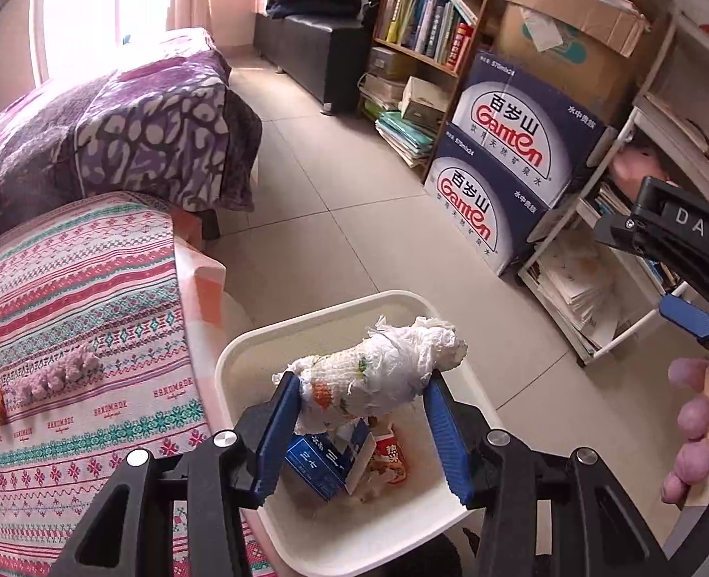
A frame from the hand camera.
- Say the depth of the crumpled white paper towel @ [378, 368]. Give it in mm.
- 117 mm.
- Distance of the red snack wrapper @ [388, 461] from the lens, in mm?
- 396 mm.
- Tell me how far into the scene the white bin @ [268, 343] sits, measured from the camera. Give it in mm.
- 267 mm.
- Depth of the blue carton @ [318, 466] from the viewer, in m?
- 0.349 m.
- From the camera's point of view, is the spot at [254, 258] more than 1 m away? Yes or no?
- No.
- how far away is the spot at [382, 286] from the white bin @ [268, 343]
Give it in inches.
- 16.1 in.
